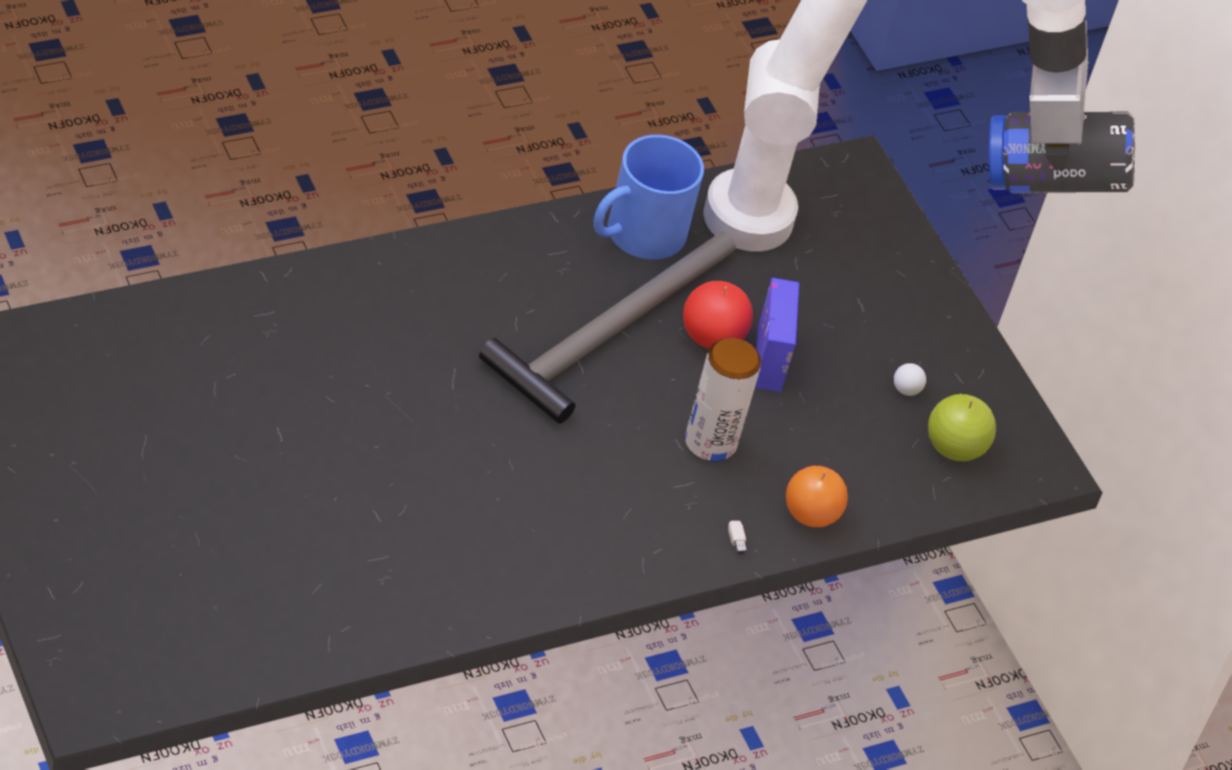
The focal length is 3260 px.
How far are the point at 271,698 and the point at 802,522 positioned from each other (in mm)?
564

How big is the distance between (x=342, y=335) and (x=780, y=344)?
44.0cm

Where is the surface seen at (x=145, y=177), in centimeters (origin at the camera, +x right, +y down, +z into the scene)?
(-64.4, -28.4, 446.2)

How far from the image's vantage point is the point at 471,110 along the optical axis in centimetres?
465.1

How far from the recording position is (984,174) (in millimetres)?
4734

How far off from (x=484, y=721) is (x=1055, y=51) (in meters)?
1.195

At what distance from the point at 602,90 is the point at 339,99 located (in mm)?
386

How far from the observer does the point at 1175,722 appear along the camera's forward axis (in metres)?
3.826

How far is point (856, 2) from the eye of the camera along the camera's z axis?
10.514 ft

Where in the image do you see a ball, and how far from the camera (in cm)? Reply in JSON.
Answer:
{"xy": [910, 379], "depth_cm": 332.4}

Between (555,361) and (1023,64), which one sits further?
(1023,64)

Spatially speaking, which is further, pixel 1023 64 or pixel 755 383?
pixel 1023 64

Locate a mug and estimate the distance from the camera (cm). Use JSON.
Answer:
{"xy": [653, 197], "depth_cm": 334.9}

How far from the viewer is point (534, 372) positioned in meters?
3.253

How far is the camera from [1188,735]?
3.809 metres

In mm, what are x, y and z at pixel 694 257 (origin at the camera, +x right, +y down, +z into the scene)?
(82, -133, 3393)

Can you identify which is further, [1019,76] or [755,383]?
[1019,76]

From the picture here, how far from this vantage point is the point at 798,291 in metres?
3.317

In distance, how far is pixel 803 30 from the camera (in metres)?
3.243
